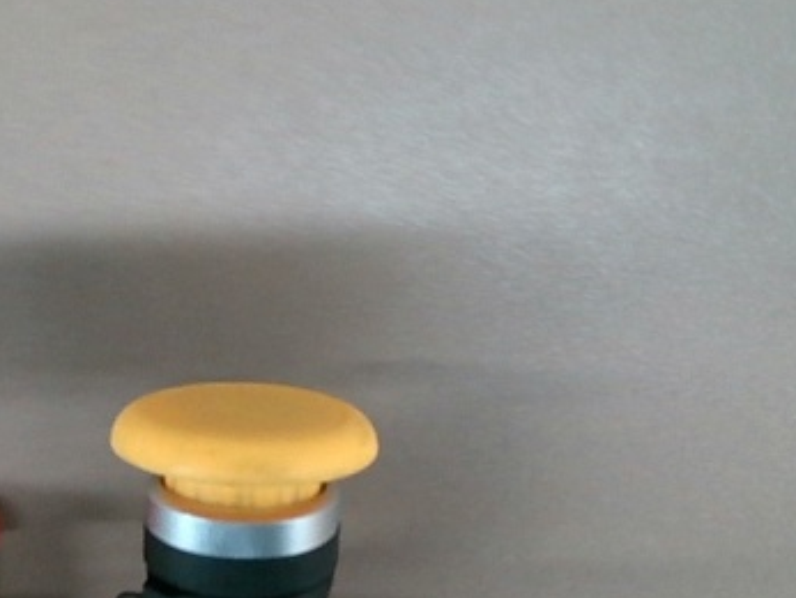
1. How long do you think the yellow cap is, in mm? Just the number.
39
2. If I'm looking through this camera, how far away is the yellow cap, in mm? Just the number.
126
